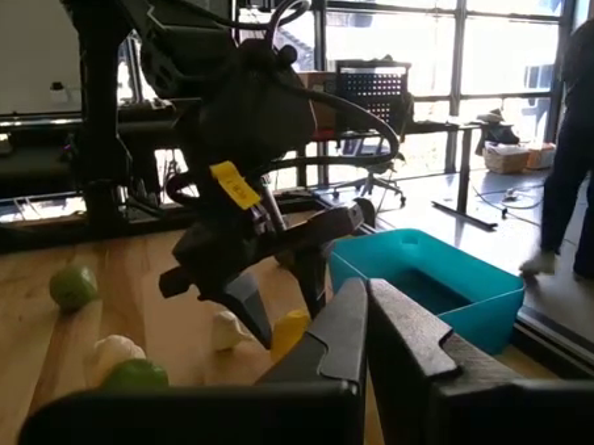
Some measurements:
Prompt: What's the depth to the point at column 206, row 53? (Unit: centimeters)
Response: 34.6 centimeters

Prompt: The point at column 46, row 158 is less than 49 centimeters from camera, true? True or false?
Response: False

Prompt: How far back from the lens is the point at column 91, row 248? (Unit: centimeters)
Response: 68.2 centimeters

